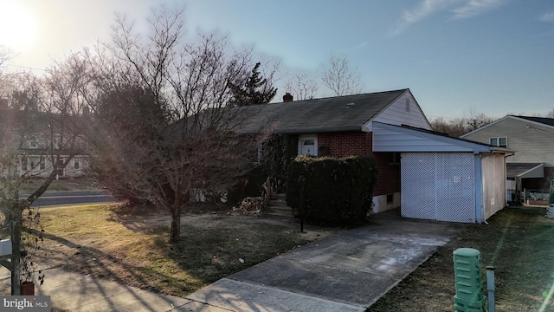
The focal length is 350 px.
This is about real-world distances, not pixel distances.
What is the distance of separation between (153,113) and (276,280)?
466 centimetres

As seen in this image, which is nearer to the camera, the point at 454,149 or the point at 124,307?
the point at 124,307

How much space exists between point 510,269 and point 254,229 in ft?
19.4

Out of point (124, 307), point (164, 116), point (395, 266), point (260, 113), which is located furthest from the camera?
point (260, 113)

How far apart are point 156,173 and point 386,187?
9008 mm

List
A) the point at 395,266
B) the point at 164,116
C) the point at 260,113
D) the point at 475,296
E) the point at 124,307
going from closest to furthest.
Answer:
the point at 475,296 → the point at 124,307 → the point at 395,266 → the point at 164,116 → the point at 260,113

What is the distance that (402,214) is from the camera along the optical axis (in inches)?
467

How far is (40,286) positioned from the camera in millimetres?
5516

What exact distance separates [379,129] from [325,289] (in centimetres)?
850

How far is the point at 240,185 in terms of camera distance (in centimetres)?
1433

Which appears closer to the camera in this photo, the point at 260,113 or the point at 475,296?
the point at 475,296

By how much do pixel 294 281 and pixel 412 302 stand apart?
1.75 m

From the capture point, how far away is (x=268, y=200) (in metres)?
13.1

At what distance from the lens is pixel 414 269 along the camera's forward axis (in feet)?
19.8

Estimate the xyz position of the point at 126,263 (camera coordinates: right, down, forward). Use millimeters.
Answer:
(-2806, 2014, 6602)

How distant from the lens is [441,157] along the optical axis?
1119 cm

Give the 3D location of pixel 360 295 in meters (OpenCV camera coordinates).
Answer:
(1.16, 1.92, 4.89)

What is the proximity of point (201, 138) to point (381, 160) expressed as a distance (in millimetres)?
7845

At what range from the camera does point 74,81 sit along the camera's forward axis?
33.6ft

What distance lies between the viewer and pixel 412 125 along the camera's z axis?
16078mm

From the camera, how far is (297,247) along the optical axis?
782 cm

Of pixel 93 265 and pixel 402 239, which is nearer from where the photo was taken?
pixel 93 265

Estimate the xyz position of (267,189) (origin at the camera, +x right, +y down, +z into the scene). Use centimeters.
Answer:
(-34, 124, 1317)
